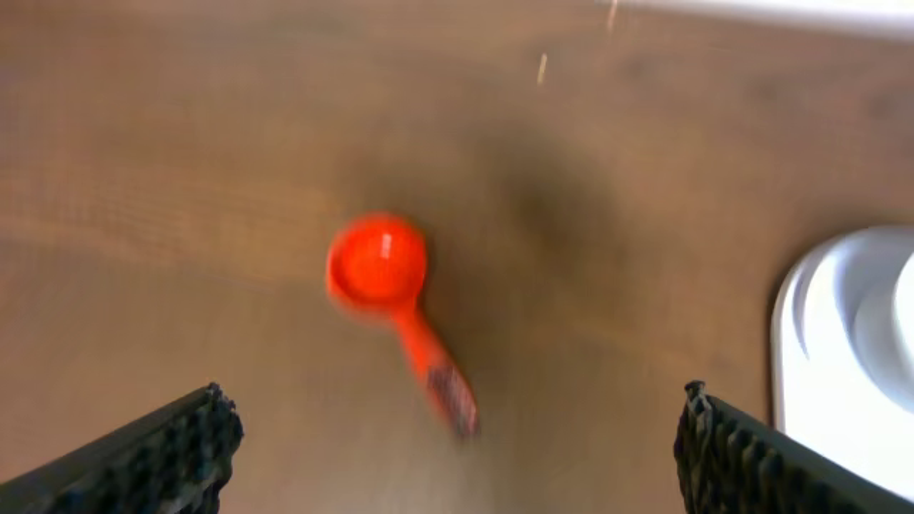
In the left-right direction, the white scale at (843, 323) is displaced from the claw by 231 mm to the right.
The separation between the fingertips and the red scoop measures 234 mm.
